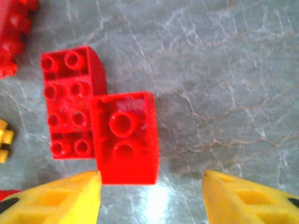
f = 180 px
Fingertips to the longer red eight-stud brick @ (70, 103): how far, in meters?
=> 0.061
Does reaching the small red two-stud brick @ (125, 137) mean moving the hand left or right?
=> left
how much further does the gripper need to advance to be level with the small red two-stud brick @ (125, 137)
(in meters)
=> 0.014
